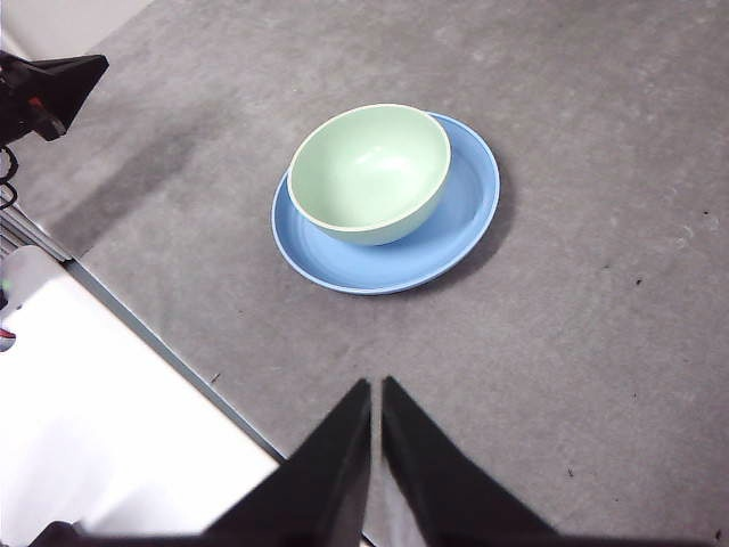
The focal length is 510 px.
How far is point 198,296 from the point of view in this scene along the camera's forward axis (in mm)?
455

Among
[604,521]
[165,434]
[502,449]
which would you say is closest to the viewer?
[604,521]

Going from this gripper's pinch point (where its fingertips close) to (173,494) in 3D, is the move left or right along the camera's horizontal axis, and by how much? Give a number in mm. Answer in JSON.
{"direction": "left", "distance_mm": 142}

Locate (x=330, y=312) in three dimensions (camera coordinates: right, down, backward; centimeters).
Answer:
(-3.5, 3.3, -41.8)

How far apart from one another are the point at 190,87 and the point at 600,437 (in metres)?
0.572

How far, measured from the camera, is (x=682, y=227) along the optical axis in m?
0.389

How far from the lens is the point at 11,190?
1.881 feet

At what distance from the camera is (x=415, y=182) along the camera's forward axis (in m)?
0.447

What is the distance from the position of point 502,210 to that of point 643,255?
0.111 m

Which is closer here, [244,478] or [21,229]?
[244,478]

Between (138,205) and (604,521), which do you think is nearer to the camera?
(604,521)

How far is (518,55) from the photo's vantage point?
52.8 centimetres

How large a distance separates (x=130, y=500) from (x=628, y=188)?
446mm

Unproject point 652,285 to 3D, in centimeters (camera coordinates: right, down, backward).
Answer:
(20.0, 1.0, -37.0)

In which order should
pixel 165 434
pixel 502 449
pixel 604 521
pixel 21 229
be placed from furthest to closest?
pixel 21 229
pixel 165 434
pixel 502 449
pixel 604 521

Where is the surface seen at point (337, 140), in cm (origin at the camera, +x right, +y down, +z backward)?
(-3.2, -11.7, -45.6)

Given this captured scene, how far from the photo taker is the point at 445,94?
523 mm

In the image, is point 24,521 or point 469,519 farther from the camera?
point 24,521

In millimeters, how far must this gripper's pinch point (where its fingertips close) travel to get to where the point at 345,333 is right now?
283

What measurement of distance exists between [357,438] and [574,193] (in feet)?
1.264

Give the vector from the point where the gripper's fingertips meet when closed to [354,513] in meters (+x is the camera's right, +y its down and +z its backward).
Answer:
(-0.004, 0.014, 0.029)

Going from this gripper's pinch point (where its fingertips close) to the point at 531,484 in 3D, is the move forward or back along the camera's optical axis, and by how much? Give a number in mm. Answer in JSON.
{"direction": "forward", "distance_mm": 198}

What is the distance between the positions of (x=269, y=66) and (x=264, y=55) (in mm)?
25

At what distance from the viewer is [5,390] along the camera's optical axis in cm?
44.0

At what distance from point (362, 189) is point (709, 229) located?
274 mm

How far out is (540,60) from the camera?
517 mm

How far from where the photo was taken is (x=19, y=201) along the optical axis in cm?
57.8
